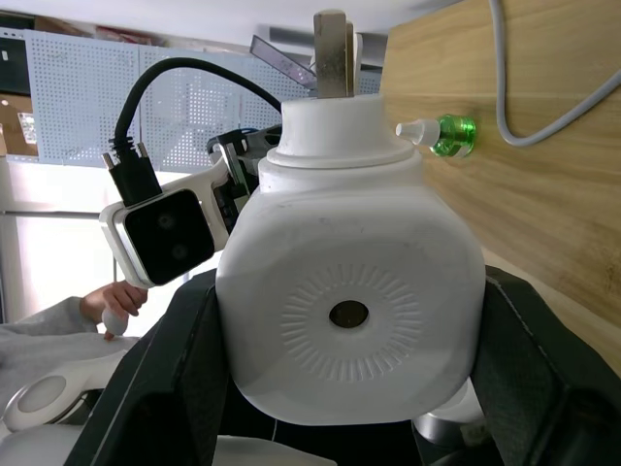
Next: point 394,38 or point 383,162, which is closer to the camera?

That's point 383,162.

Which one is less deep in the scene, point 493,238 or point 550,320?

Should be point 550,320.

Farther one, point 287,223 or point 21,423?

Point 21,423 is further away.

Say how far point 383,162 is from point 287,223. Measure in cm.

The distance is about 2.3 cm.

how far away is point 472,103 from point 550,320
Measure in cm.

39.7 cm

